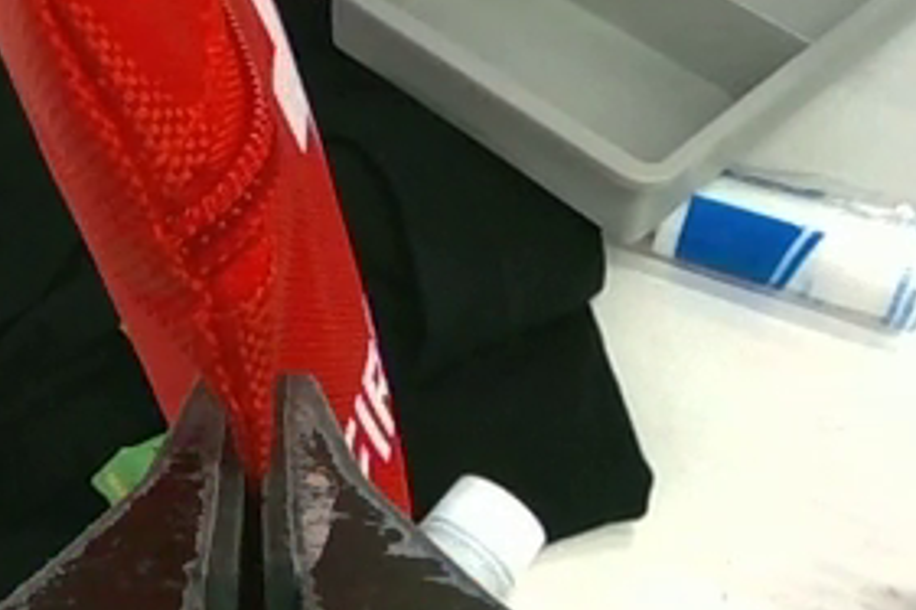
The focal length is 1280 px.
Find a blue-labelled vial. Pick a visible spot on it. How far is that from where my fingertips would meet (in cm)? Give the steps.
Where the fingertips would meet: pixel (256, 400), depth ≈ 14.9 cm
Blue-labelled vial: pixel (816, 252), depth ≈ 38.2 cm
Forward = object depth − fingertip depth = 38.2 − 14.9 = 23.3 cm
Right of the fingertips ≈ 16.5 cm
Down from the fingertips ≈ -1.4 cm
Straight-line distance = √(forward² + right² + down²) = √(23.3² + 16.5² + (-1.4)²) = 28.6 cm
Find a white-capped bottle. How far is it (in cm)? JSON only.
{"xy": [471, 523], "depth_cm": 33.5}
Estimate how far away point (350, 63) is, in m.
0.43
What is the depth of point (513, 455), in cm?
36.6
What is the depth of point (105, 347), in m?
0.37
